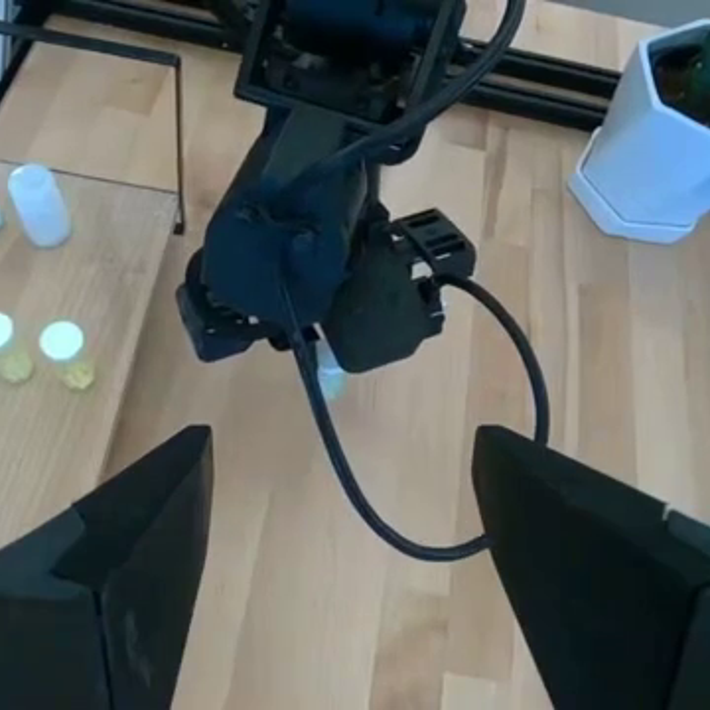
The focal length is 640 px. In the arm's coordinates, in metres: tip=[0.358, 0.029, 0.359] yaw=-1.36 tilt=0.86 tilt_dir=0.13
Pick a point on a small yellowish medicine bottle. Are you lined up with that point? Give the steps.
Small yellowish medicine bottle: pixel (64, 338)
Where the gripper would land if lowered vertically: (240, 635)
Offset right in the image ~ -0.119 m
Offset up in the image ~ 0.159 m
Image right, in the arm's axes = (cos(yaw), sin(yaw)) = (cos(-1.36), sin(-1.36)) = (0.209, -0.978)
Image up, in the arm's axes = (-sin(yaw), cos(yaw)) = (0.978, 0.209)
Move = offset right * image right + offset up * image up = -0.119 * (0.209, -0.978) + 0.159 * (0.978, 0.209) = (0.131, 0.150) m
Goal = tip + move = (0.358, 0.029) + (0.131, 0.150) = (0.489, 0.179) m
Distance to move = sqrt(0.131**2 + 0.150**2) = 0.199 m
Lined up (within 0.02 m)? 0.199 >= 0.02, so no
